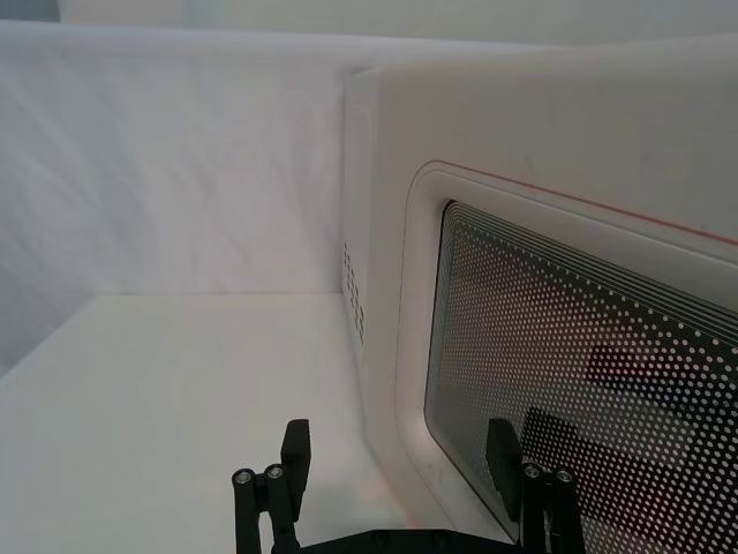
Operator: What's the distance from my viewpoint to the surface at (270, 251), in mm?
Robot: 537
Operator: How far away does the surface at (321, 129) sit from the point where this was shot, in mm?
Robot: 487
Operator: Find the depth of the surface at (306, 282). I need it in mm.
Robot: 556
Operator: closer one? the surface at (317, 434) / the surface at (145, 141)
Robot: surface at (317, 434)
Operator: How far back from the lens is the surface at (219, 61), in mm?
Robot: 451
